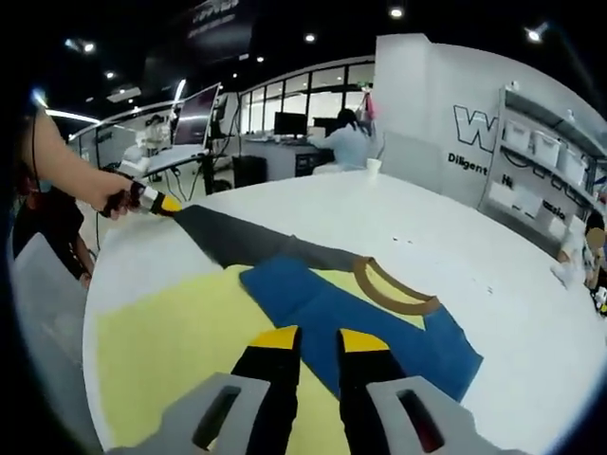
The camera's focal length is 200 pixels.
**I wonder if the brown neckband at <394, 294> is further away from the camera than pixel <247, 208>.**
no

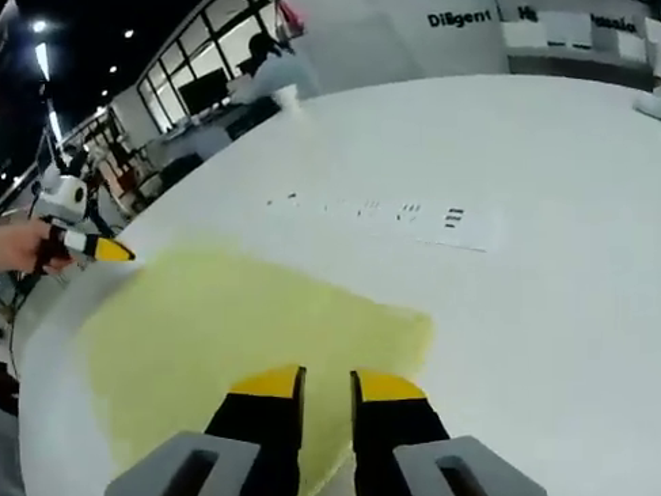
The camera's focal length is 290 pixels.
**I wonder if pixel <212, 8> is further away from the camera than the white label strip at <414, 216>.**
yes

